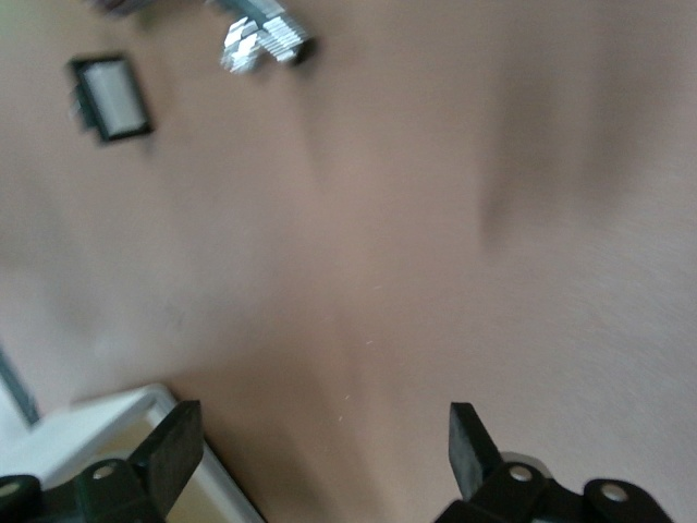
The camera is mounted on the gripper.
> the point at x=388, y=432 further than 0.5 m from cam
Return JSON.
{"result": false}
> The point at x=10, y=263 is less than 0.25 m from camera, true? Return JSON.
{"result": false}
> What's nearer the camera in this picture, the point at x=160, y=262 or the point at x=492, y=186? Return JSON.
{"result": "point at x=492, y=186"}
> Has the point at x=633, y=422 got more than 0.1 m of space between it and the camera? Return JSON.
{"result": true}
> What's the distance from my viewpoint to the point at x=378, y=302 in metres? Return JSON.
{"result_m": 0.247}
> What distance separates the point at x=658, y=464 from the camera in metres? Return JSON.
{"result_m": 0.204}
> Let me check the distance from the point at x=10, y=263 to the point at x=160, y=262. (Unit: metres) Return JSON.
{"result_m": 0.308}
